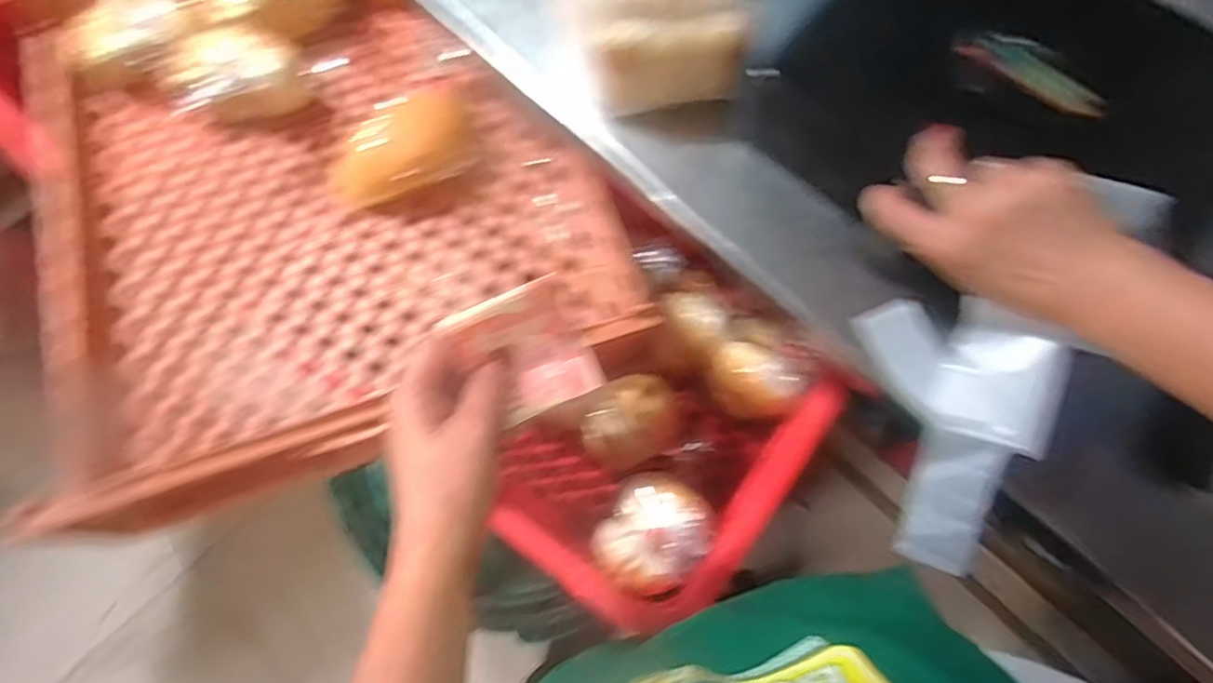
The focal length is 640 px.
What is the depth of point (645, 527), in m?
0.540
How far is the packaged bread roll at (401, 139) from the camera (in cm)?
64.2
